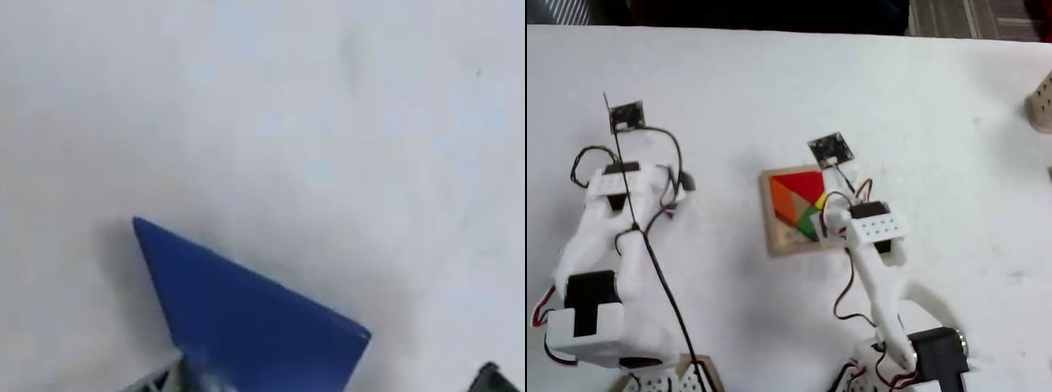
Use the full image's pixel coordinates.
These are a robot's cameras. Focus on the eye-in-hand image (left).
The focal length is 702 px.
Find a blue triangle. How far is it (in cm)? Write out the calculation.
Pixel: (256, 360)
Edges: (191, 387), (364, 327)
Span in pixels = √((364 − 191)² + (387 − 327)²) = 183 px
Real span ≈ 3.1 cm
Depth = focal length × real span / span in pixels = 702 × 3.1 / 183 = 11.9 cm
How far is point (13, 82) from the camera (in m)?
0.119
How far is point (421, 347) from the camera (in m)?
0.130
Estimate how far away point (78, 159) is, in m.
0.122
